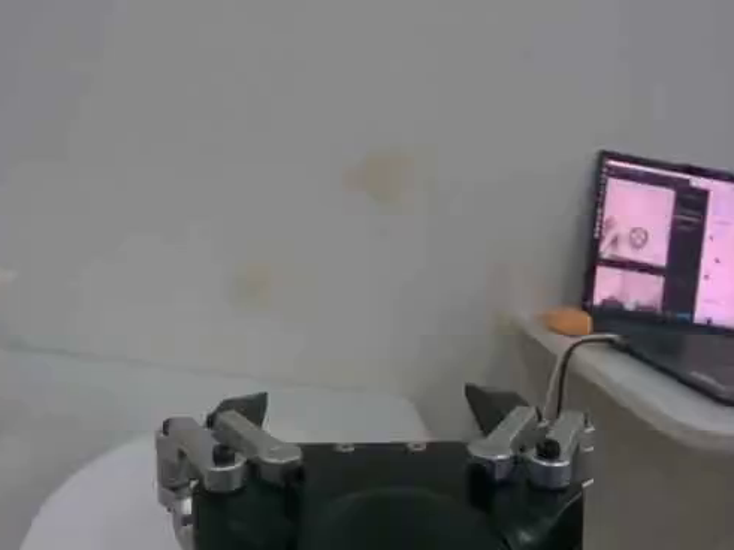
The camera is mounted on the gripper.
Query: Can you tell me which is farther away, the point at (619, 348) or the point at (565, 114)? Format: JSON
Result: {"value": "point at (565, 114)"}
Query: Would you say the point at (100, 250) lies more than 10 inches from where the camera is? Format: JSON
Result: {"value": true}
Query: Please report the distance between the lens and the point at (476, 36). Use inches. Format: JSON
Result: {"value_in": 26.2}
Query: Range to the point at (271, 106)? Use inches. Format: JSON
Result: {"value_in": 25.6}
Query: is the point at (607, 259) closer than 17 inches to the camera
Format: JSON
Result: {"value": false}
